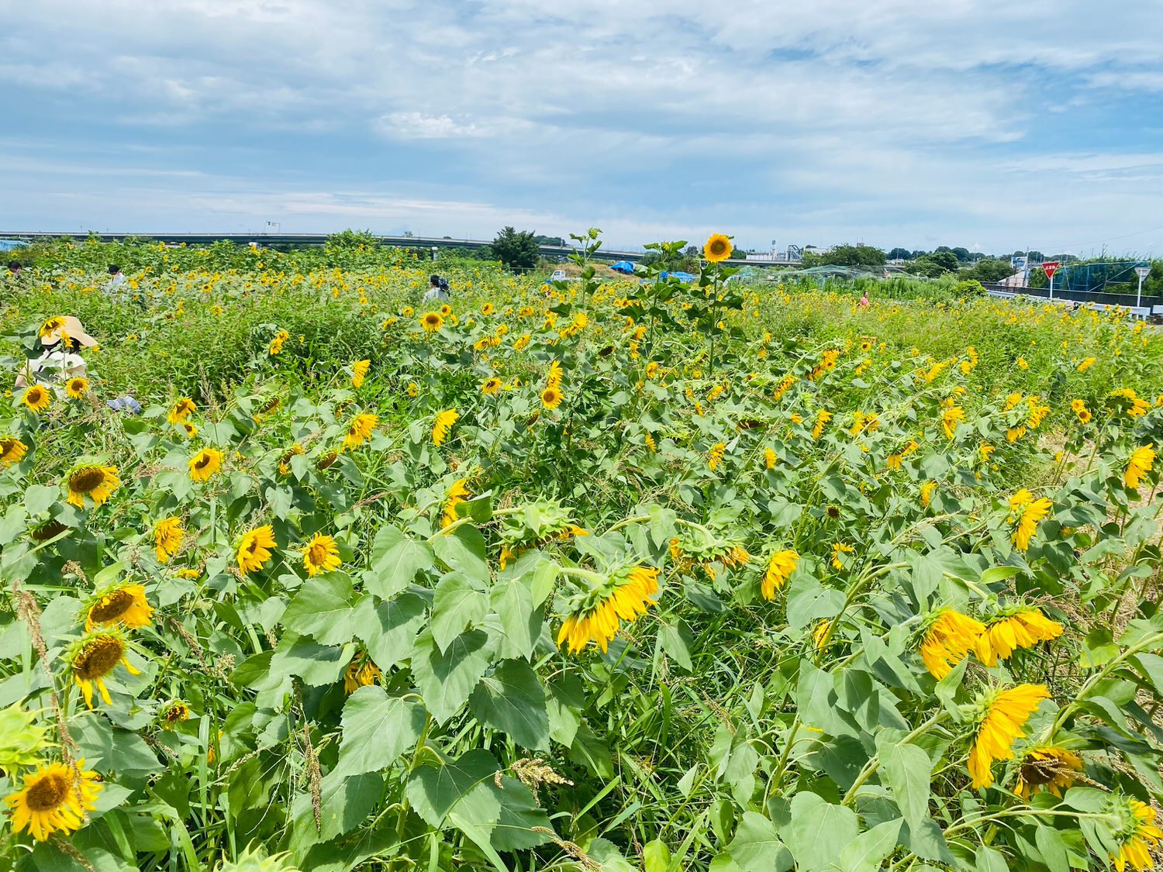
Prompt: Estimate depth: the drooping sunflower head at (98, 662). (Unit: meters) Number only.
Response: 1.553

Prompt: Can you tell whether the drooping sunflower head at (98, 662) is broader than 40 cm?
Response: no

